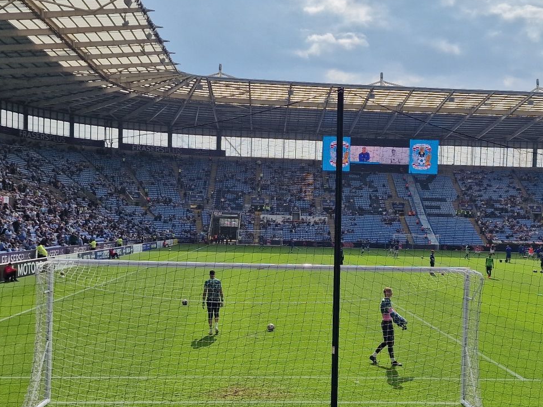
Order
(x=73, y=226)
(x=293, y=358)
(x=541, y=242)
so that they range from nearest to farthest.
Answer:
(x=293, y=358) → (x=73, y=226) → (x=541, y=242)

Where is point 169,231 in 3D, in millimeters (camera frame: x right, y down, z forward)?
(-9670, 2791, 64316)

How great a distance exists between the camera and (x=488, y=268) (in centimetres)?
3374

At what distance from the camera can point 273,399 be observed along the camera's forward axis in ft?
39.0

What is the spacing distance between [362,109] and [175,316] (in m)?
43.5

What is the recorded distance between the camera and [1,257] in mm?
34281

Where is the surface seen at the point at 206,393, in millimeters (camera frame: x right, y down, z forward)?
(-1221, 3629, 12351)

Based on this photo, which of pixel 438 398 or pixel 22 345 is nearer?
pixel 438 398

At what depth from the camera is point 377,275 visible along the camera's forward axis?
3770 cm

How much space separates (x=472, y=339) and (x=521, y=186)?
66.6m

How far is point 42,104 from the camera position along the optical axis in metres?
62.0

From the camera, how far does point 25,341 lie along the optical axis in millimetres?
17492

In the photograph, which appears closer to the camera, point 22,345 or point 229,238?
point 22,345

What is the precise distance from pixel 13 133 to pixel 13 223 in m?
21.6

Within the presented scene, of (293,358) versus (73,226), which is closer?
(293,358)

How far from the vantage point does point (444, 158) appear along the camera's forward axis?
3060 inches

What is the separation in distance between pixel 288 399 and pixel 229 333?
272 inches

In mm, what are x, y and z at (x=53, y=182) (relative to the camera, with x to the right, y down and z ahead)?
(-17955, -1595, 56919)

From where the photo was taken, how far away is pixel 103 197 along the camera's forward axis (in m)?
62.6

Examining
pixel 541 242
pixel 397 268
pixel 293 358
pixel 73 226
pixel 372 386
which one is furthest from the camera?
pixel 541 242

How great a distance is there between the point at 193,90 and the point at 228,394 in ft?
157

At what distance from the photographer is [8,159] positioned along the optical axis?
53.8 meters

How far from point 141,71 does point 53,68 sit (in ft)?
19.3
